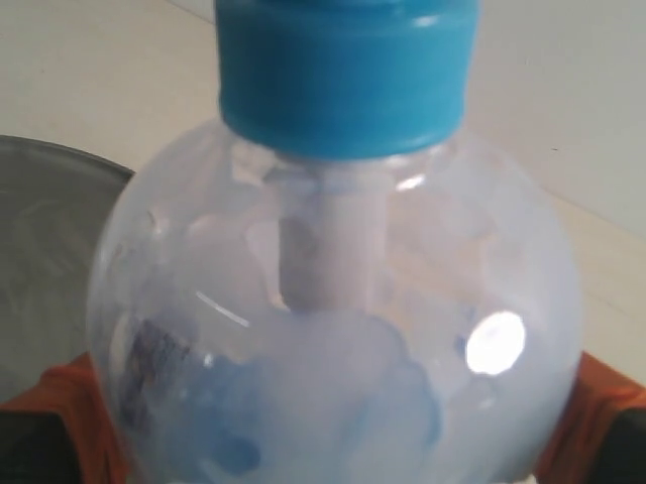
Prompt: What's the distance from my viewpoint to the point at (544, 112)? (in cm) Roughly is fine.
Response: 49 cm

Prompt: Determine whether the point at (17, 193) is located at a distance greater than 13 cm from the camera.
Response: Yes

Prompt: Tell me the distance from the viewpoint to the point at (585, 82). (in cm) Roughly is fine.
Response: 46 cm

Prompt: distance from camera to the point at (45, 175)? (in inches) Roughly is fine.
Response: 13 in

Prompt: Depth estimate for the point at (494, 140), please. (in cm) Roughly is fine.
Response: 52 cm

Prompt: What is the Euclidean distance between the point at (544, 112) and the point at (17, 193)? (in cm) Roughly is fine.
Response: 45 cm

